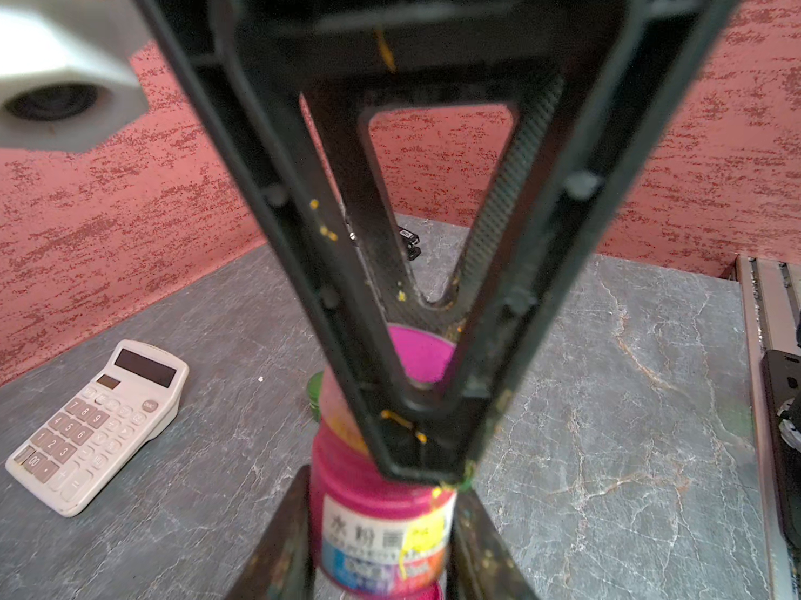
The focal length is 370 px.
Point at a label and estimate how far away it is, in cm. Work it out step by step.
Position in the image: (383, 556)
Endpoints: (321, 545), (447, 544)
Apparent span = √((447 - 321)² + (545 - 544)²) = 126 px
Actual span ≈ 2.4 cm
Depth = focal length · actual span / apparent span = 370 · 2.4 / 126 = 7.0 cm
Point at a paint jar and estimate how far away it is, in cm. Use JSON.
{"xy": [379, 522], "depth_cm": 6.4}
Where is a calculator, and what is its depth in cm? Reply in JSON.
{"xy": [123, 407], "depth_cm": 36.8}
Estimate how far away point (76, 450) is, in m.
0.342
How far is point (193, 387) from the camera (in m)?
0.416
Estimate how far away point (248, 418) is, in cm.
37.3
